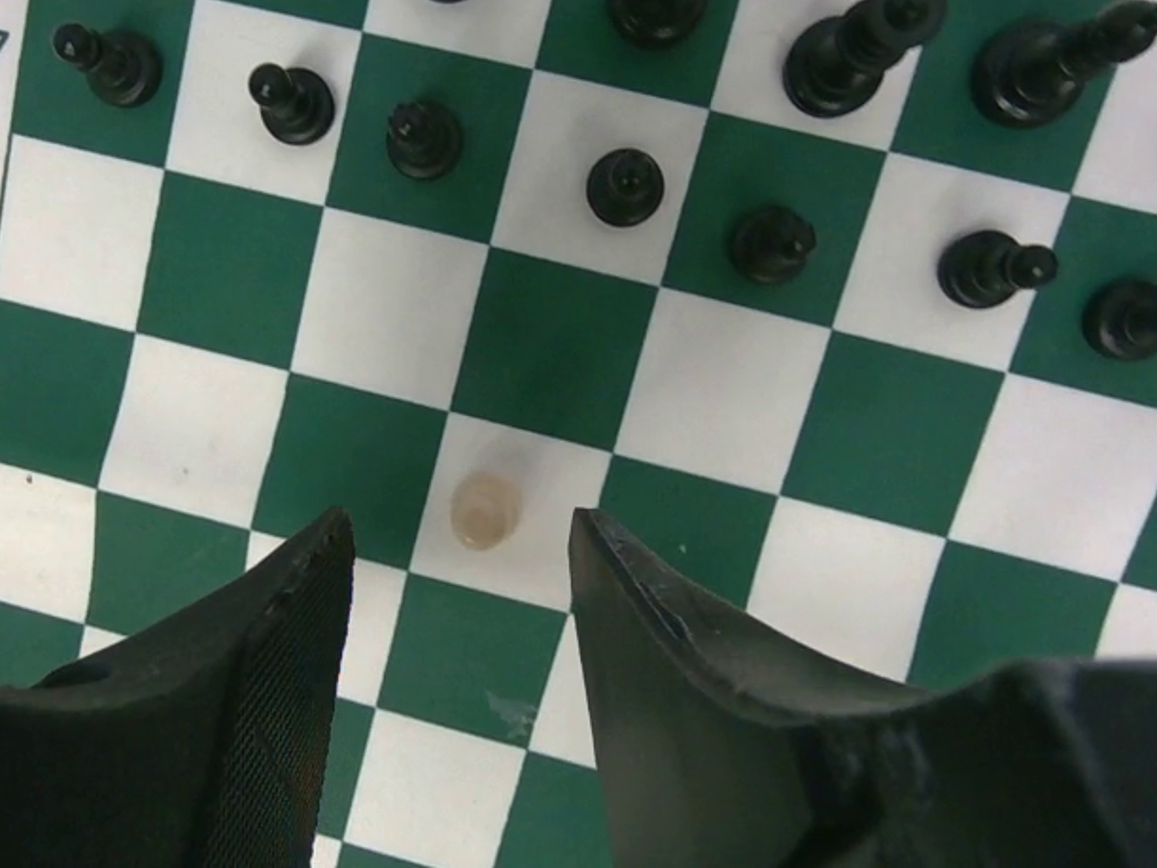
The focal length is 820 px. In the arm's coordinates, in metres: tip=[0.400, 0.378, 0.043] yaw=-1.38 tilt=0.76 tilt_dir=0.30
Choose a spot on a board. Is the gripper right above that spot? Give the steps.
Board: pixel (244, 333)
Going straight down, the gripper lands at: (479, 487)
Gap right in the picture ≈ -0.054 m
Gap up in the picture ≈ 0.034 m
Picture right, in the arm's axes = (cos(yaw), sin(yaw)) = (cos(-1.38), sin(-1.38)) = (0.190, -0.982)
Picture up, in the arm's axes = (-sin(yaw), cos(yaw)) = (0.982, 0.190)
Move = gap right × picture right + gap up × picture up = -0.054 × (0.190, -0.982) + 0.034 × (0.982, 0.190) = (0.023, 0.059) m
Goal = tip + move = (0.400, 0.378) + (0.023, 0.059) = (0.423, 0.437) m
Distance to move = √(0.023² + 0.059²) = 0.063 m
Lined up (within 0.02 m)? 0.063 ≥ 0.02, so no
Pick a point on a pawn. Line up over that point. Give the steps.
Pawn: pixel (991, 267)
Going straight down, the gripper lands at: (479, 487)
Gap right in the picture ≈ 0.099 m
Gap up in the picture ≈ 0.047 m
Picture right, in the arm's axes = (cos(yaw), sin(yaw)) = (cos(-1.38), sin(-1.38)) = (0.190, -0.982)
Picture up, in the arm's axes = (-sin(yaw), cos(yaw)) = (0.982, 0.190)
Move = gap right × picture right + gap up × picture up = 0.099 × (0.190, -0.982) + 0.047 × (0.982, 0.190) = (0.065, -0.088) m
Goal = tip + move = (0.400, 0.378) + (0.065, -0.088) = (0.465, 0.290) m
Distance to move = √(0.065² + (-0.088)²) = 0.109 m
Lined up before the move (within 0.02 m)? 0.109 ≥ 0.02, so no
